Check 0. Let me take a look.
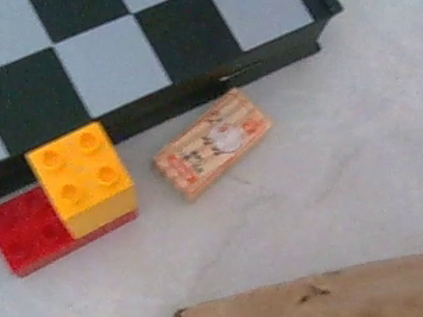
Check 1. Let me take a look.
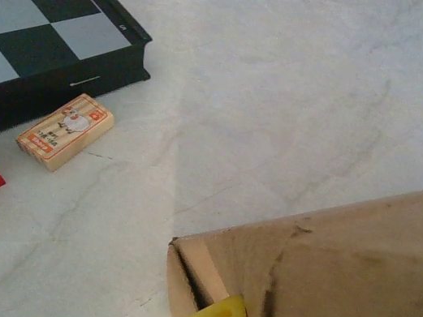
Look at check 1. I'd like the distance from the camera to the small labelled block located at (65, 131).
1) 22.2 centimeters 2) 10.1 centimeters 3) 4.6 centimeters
1

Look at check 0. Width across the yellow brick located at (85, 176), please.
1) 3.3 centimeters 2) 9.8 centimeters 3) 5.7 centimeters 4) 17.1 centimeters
1

